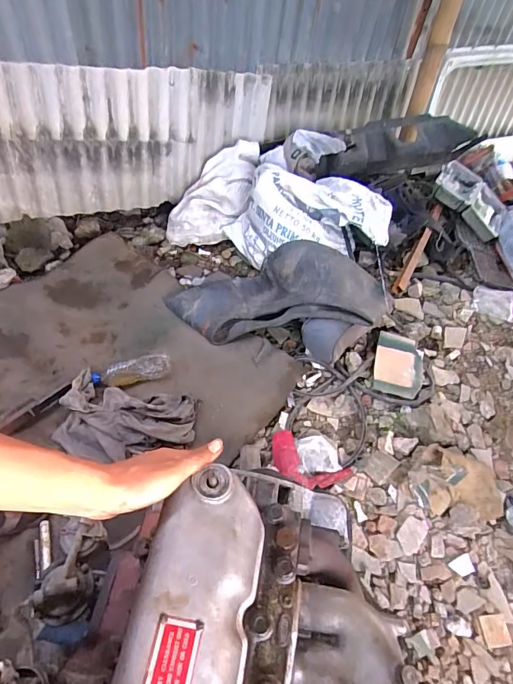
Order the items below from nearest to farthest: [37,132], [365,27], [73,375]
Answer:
[73,375] → [37,132] → [365,27]

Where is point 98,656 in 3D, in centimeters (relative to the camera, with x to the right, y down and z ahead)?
(-19.4, 38.5, 52.9)

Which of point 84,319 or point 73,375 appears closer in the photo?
point 73,375

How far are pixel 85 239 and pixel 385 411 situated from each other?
1.278 m

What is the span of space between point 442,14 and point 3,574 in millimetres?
2381

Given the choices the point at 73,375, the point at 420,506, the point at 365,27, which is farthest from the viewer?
the point at 365,27

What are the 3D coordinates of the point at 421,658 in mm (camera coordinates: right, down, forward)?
(349, 670, 914)

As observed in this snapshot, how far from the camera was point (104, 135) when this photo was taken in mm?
1511

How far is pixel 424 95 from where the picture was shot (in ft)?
6.455

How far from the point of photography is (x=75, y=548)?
0.592 metres

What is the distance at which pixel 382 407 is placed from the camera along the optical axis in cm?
131.1

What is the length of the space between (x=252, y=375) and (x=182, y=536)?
2.999 feet

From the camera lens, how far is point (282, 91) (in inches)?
65.28

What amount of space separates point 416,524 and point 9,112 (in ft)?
5.549

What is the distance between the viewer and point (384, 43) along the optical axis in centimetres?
170.0

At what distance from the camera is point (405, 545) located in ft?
3.491

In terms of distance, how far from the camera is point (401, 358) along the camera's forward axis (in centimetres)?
139.8

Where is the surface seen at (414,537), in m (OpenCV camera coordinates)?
(0.393, 0.486, 1.075)

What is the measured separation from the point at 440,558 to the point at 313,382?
0.574 meters

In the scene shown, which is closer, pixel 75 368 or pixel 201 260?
pixel 75 368

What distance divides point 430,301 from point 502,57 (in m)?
1.328

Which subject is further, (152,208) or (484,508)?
(152,208)

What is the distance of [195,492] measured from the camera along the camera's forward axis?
0.429 m
